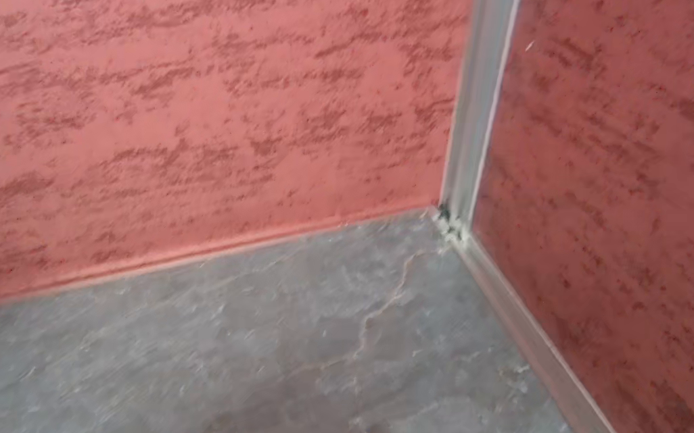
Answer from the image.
Input: Out of the spot at [351, 101] and the spot at [450, 190], which is closer in?
Output: The spot at [351, 101]
Input: Give me the direct distance from the spot at [351, 101] to the spot at [477, 31]. No need to be exact.
Output: 15 centimeters
Input: the depth at the spot at [425, 178]? No need to be exact.
Output: 64 centimeters
Input: Which is at a greater distance from the camera, the spot at [477, 31] or the spot at [19, 29]?
Output: The spot at [477, 31]
